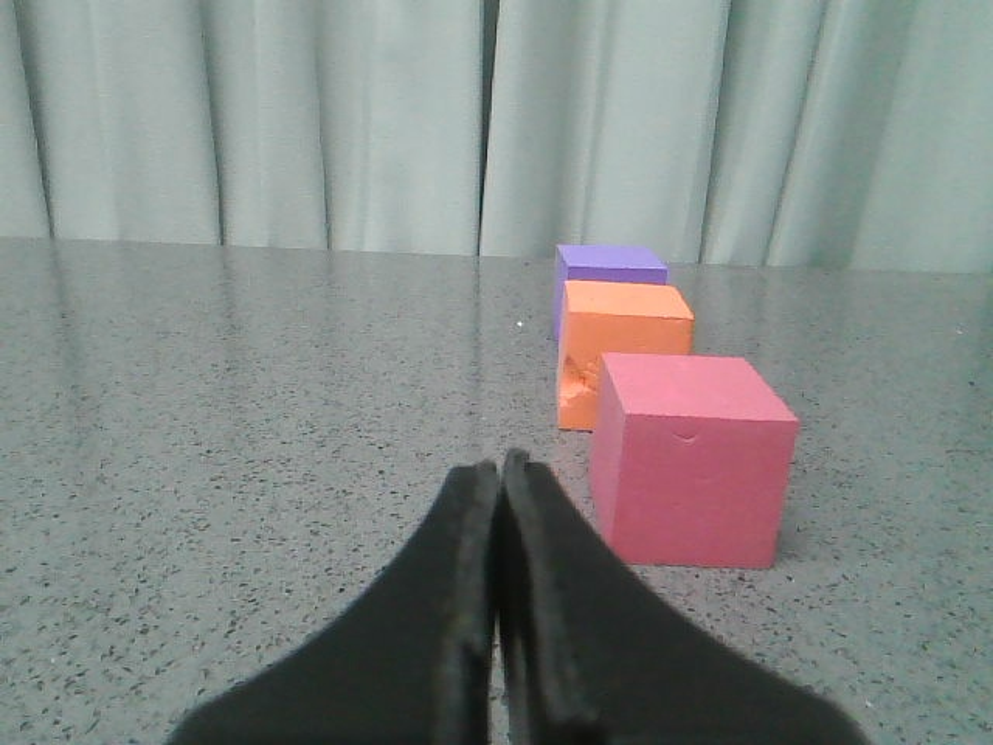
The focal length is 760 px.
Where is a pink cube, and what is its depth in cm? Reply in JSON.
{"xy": [694, 435], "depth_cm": 26.0}
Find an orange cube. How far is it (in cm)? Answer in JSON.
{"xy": [608, 317], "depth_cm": 35.9}
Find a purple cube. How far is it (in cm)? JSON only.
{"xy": [577, 263], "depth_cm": 46.1}
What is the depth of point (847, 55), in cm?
66.8
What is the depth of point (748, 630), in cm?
24.8
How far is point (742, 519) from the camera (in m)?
0.271
